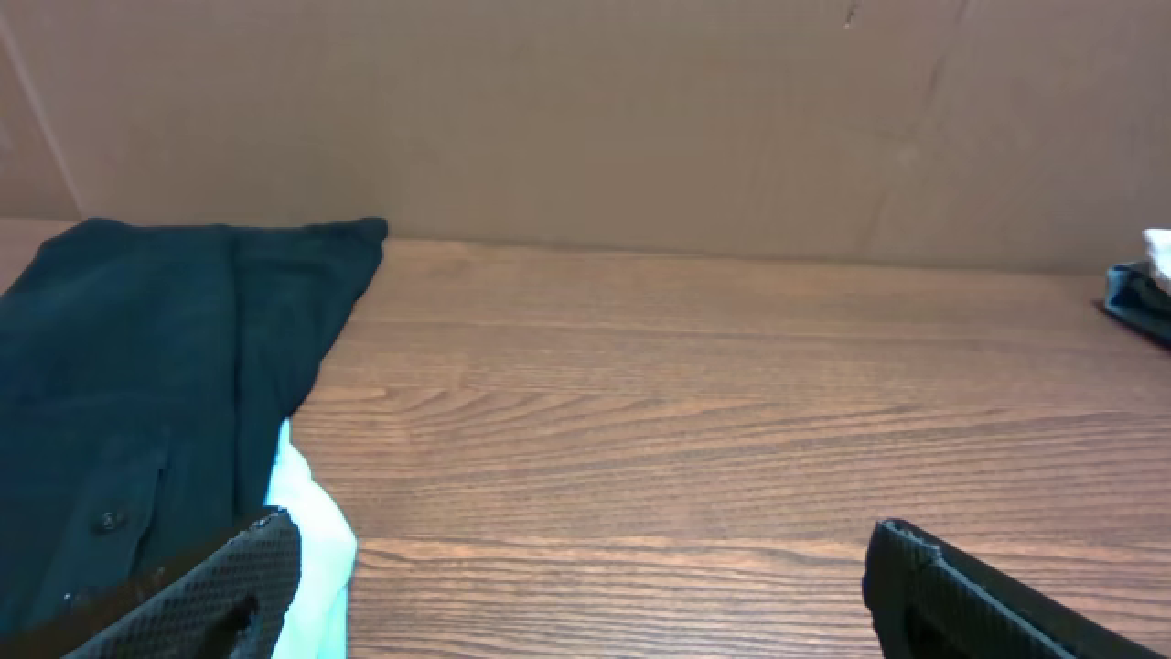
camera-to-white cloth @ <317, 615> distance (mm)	245
